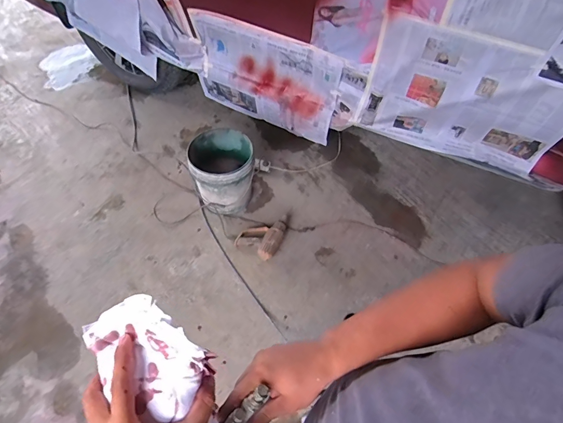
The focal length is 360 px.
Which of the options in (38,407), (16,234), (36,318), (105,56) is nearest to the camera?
(38,407)

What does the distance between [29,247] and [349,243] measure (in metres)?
1.540

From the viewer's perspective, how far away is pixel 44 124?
7.363ft

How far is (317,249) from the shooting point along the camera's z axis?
1763mm

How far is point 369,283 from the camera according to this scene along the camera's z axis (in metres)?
1.668

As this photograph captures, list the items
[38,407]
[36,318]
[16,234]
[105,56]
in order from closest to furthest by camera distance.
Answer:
[38,407], [36,318], [16,234], [105,56]

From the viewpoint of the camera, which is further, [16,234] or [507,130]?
[16,234]

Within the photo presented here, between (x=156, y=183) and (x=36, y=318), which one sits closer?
(x=36, y=318)

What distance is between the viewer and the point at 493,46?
4.337 feet

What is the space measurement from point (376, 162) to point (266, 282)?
1.020 m

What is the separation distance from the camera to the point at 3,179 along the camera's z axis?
6.485 ft

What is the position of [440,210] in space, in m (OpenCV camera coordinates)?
(0.901, -0.006, 2.041)

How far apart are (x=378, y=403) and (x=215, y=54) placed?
6.243 ft

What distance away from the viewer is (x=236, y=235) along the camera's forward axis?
177.1 cm

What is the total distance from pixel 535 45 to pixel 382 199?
95.2 cm

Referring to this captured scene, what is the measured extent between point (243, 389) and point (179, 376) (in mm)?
103

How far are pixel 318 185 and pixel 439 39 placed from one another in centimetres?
92.4

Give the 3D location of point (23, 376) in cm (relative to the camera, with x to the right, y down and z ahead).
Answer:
(-101.8, 64.8, 141.6)

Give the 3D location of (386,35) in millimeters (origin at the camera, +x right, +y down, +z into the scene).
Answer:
(420, -704, 1431)

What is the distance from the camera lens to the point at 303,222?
73.81 inches

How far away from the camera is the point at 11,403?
1.343 metres

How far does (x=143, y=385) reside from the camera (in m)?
0.342

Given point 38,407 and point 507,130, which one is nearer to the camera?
point 38,407
